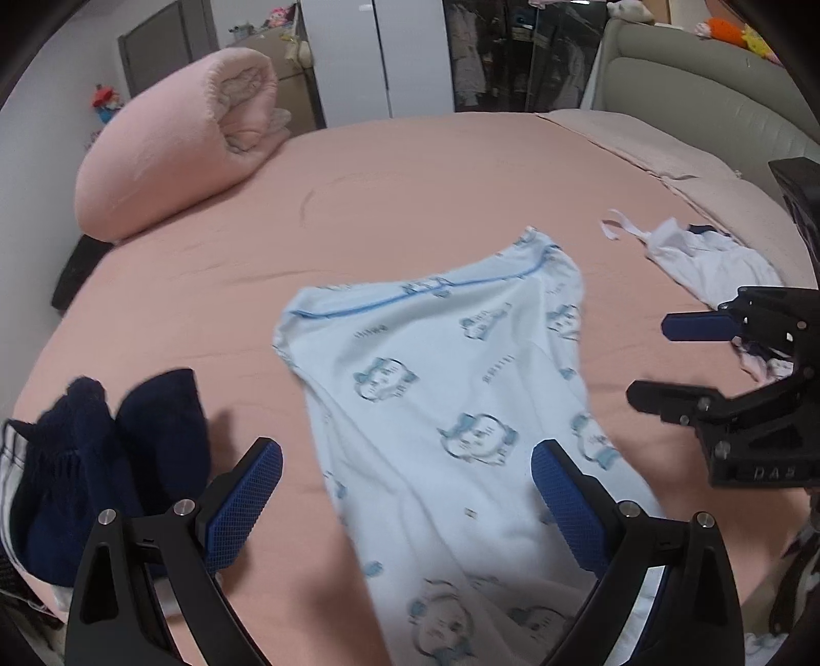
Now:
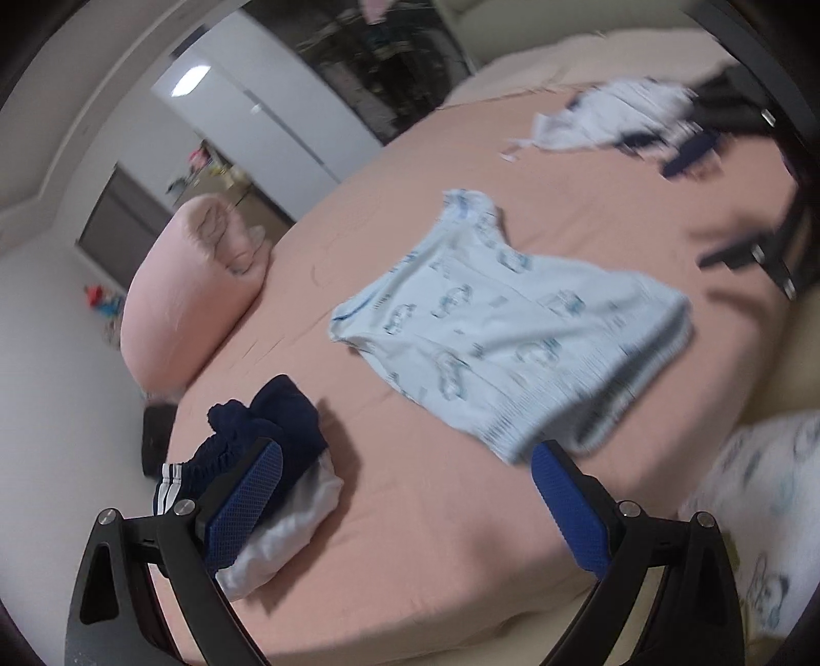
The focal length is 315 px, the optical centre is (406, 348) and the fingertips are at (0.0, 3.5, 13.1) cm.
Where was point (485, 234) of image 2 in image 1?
[559, 338]
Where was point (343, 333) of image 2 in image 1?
[295, 342]
